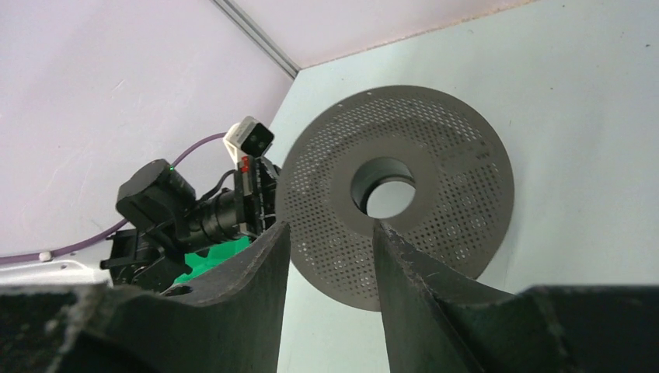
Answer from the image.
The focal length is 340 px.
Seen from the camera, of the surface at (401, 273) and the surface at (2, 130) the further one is the surface at (2, 130).
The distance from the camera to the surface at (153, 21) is seventy-six centimetres.
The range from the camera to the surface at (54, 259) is thirty-six centimetres.
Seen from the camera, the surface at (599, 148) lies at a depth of thirty-six centimetres.
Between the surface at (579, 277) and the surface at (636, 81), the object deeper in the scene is the surface at (636, 81).
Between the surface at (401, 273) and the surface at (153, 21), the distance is eighty-nine centimetres.
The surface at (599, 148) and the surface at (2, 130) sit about ninety-two centimetres from each other.
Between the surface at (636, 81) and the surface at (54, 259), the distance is sixty-seven centimetres.
